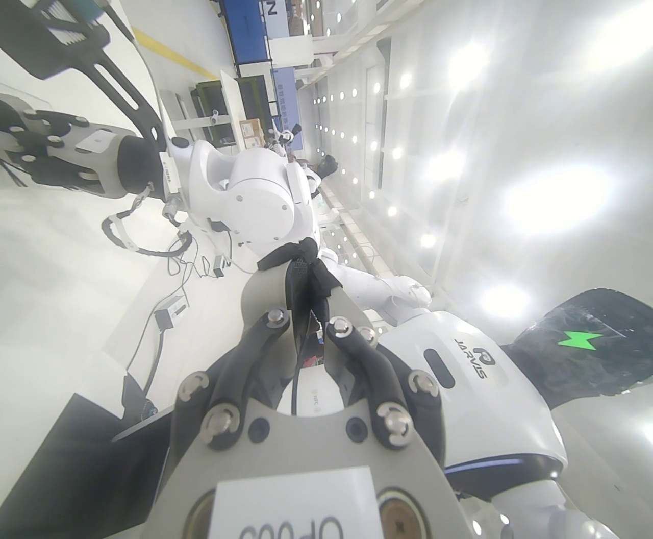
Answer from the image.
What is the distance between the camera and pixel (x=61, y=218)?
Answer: Estimated at 0.9 ft.
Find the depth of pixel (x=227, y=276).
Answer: About 8.7 ft.
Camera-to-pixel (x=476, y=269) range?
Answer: It's 12.3 ft away.
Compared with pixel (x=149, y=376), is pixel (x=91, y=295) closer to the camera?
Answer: Yep.
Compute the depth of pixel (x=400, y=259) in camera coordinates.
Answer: It's about 17.2 ft away.
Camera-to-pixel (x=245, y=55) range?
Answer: Looks like 14.8 ft.
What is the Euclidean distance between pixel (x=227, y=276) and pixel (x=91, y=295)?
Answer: Close to 8.0 ft.
